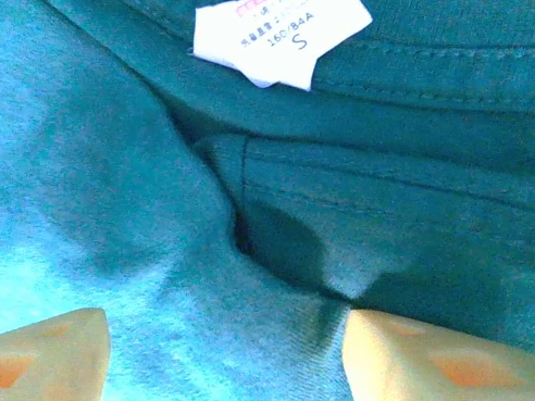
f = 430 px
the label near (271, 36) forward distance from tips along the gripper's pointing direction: 0.9 inches.
